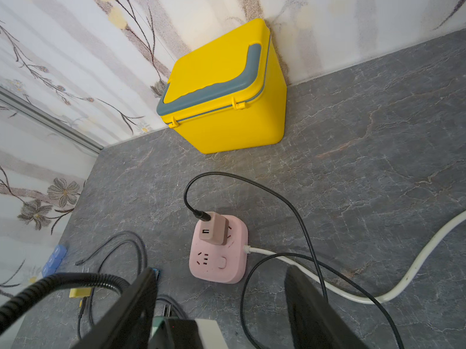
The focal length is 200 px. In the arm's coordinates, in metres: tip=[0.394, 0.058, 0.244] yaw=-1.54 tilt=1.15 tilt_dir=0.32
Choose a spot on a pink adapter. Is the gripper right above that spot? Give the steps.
Pink adapter: pixel (217, 258)
Where the gripper would land: (313, 304)
Error right in the picture: about -0.124 m
Error up in the picture: about 0.058 m
Picture right, in the arm's axes = (cos(yaw), sin(yaw)) = (cos(-1.54), sin(-1.54)) = (0.031, -1.000)
Picture up, in the arm's axes = (-sin(yaw), cos(yaw)) = (1.000, 0.031)
Move = error right * picture right + error up * picture up = -0.124 * (0.031, -1.000) + 0.058 * (1.000, 0.031) = (0.054, 0.126) m
Target = tip + move = (0.394, 0.058) + (0.054, 0.126) = (0.448, 0.184) m
Distance to move = sqrt(0.054^2 + 0.126^2) = 0.137 m
Lined up (within 0.02 m)? 0.137 >= 0.02, so no
